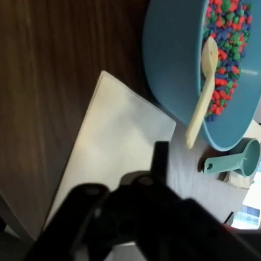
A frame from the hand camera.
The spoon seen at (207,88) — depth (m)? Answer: 0.208 m
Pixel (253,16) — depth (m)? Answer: 0.314 m
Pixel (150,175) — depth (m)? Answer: 0.124 m
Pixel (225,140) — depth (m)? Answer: 0.280 m
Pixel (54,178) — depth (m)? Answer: 0.215 m
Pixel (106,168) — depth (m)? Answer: 0.252 m
